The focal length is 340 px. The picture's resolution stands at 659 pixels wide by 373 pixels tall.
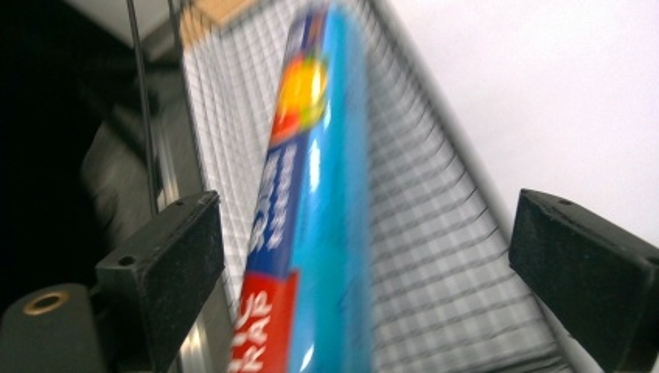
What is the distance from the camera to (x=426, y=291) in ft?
0.692

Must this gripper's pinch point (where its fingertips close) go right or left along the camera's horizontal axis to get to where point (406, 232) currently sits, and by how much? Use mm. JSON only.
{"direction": "right", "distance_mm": 42}

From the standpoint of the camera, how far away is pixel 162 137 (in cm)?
133.8

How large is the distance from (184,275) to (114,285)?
0.056ft

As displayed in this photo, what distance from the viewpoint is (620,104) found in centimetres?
19.5

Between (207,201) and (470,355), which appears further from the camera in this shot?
(470,355)

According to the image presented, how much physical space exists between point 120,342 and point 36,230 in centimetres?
153.4

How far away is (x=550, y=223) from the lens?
0.261ft

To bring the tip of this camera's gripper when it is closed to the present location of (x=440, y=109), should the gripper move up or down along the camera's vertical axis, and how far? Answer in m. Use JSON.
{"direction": "up", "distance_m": 0.061}

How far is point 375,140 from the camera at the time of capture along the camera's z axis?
0.820ft

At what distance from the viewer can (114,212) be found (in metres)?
1.389

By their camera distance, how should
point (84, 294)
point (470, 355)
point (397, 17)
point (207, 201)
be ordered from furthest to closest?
point (397, 17) → point (470, 355) → point (207, 201) → point (84, 294)

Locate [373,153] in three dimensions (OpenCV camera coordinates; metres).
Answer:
(0.034, -0.024, 0.248)

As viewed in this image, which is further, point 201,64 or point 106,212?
point 106,212

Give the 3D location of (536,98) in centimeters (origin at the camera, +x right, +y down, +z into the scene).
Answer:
(13.4, -5.6, 21.5)

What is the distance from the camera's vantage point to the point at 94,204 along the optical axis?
4.628ft

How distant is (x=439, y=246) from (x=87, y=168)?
1.718 meters

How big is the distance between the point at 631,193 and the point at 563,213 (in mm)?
155

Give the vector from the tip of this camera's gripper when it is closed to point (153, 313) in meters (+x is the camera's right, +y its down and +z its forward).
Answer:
(-0.044, 0.018, -0.048)

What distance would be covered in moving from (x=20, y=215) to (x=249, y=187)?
1353mm

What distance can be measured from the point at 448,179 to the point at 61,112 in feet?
4.866

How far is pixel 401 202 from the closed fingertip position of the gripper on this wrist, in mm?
126

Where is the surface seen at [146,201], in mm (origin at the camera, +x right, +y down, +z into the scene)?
(-713, 61, 1319)

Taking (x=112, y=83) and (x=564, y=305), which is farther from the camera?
(x=112, y=83)

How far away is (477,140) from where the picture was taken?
223 millimetres

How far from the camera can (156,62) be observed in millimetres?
1214

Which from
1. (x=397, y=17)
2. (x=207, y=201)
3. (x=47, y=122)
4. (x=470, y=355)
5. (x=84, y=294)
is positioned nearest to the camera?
(x=84, y=294)
